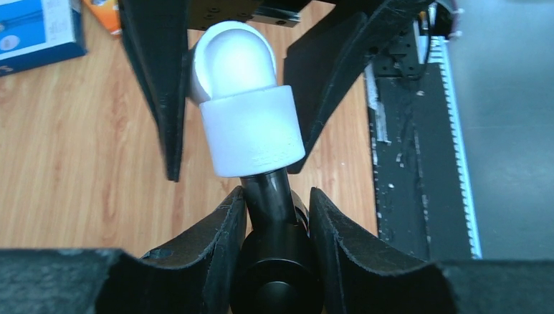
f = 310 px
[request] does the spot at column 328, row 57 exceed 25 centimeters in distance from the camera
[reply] Nope
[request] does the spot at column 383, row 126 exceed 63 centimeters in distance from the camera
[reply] Nope
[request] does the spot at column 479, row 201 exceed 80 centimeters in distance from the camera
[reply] Nope
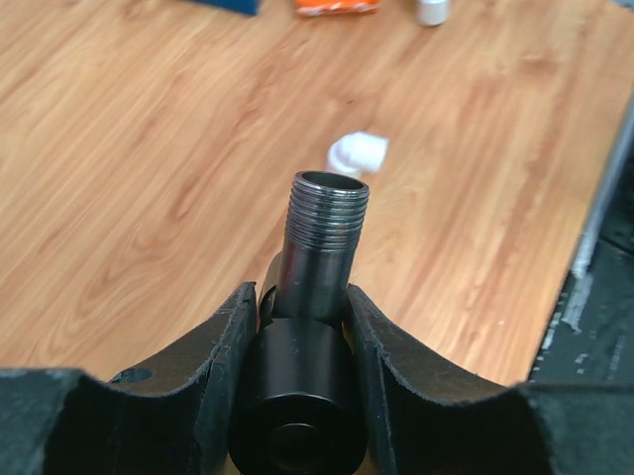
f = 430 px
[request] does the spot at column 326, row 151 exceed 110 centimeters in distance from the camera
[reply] Nope
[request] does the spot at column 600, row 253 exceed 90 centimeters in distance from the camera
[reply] Nope
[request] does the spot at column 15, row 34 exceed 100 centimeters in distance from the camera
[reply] Nope
